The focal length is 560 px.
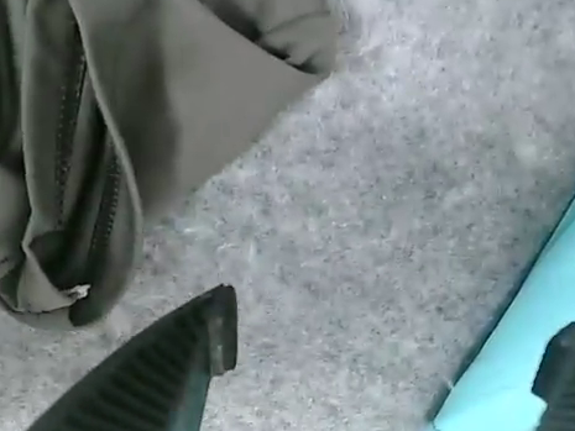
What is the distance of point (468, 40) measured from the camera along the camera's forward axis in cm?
18.9

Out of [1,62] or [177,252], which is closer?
[1,62]

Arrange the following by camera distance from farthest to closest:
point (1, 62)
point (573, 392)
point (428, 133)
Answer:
point (428, 133) > point (1, 62) > point (573, 392)

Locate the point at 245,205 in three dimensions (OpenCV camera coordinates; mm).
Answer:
(-15, -4, 198)

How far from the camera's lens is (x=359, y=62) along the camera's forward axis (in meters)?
0.186

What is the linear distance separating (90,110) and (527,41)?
0.147m

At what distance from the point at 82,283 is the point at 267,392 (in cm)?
8.8

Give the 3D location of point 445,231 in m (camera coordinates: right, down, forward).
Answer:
(0.060, 0.006, 0.214)

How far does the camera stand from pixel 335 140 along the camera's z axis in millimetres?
195

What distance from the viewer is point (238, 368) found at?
0.733 ft

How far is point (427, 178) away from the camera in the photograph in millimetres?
205

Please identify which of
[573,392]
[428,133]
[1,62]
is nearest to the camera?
[573,392]

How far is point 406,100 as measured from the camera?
19.3 cm

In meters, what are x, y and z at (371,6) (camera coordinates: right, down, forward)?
(0.027, -0.067, 0.180)

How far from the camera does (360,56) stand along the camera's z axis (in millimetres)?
185

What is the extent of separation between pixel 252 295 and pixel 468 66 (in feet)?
0.370

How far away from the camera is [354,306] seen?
0.220 meters

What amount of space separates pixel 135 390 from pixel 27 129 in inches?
4.27

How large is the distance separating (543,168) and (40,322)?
19.3 cm

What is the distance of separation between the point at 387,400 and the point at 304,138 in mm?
122

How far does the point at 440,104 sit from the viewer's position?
0.196 meters

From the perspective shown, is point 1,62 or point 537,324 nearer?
point 1,62

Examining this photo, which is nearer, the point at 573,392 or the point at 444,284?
the point at 573,392
